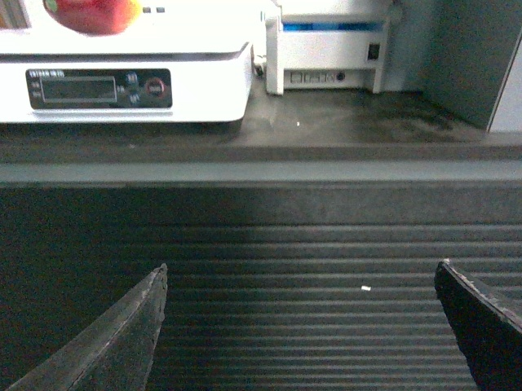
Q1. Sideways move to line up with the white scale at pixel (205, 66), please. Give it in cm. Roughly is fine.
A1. Just about 7 cm left.

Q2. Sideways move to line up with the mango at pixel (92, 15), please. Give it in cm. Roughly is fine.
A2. Just about 18 cm left.

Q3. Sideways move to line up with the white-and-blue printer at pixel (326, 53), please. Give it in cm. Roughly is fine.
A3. Just about 6 cm right.

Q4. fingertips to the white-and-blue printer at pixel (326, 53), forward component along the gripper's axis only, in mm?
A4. Still 413 mm.

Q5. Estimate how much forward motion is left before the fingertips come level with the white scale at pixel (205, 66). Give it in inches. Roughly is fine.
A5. Still 9 in.

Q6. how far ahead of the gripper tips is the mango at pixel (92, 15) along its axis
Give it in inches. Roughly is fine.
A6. Something like 11 in.

